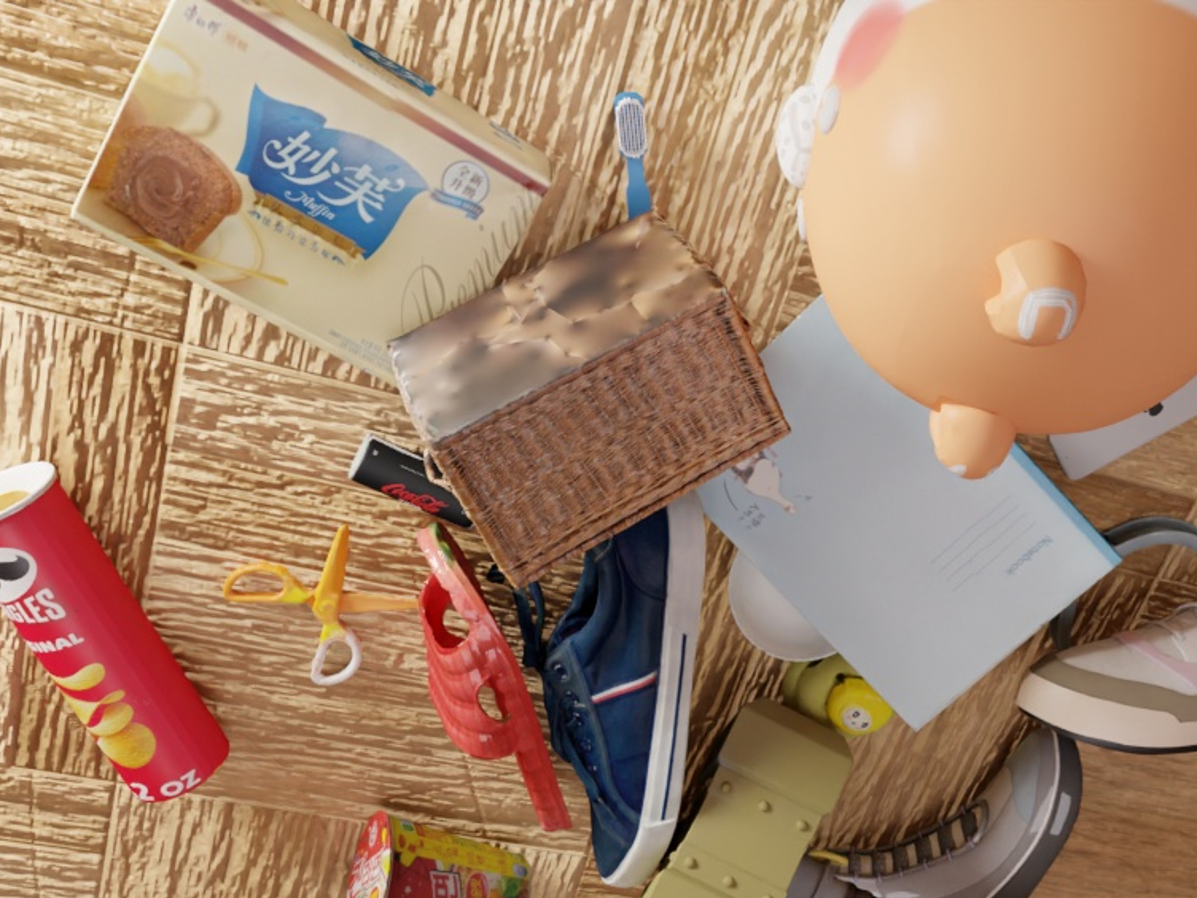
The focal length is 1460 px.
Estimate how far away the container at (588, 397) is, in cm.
82.2
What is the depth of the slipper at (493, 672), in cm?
96.0
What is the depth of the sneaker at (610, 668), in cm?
95.8
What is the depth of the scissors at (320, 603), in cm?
95.7
